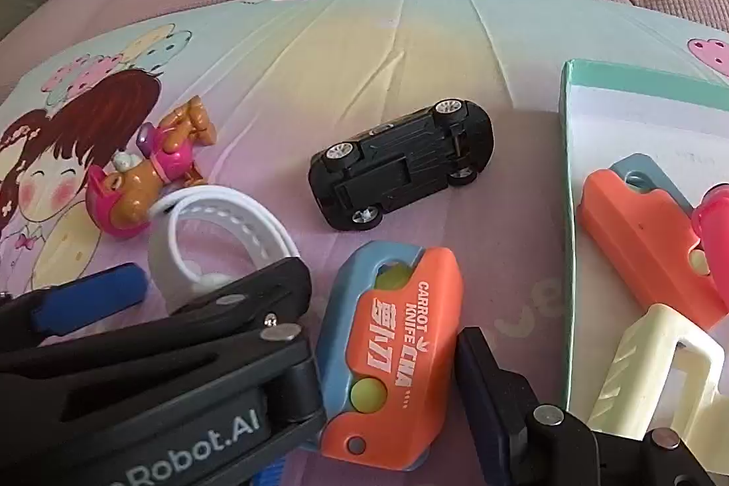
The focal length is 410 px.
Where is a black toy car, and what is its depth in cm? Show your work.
Position in the image: (420, 154)
Edges: (316, 201), (491, 126)
Size in pixels = sqrt((491 - 316)^2 + (201 - 126)^2) = 190 px
Actual size ≈ 7.5 cm
Distance from the camera = focal length * actual size / size in pixels = 410 * 7.5 / 190 = 16.2 cm
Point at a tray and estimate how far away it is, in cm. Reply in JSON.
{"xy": [710, 133], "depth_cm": 14.6}
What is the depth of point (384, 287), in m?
0.121
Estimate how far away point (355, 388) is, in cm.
10.2
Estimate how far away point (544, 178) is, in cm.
15.8
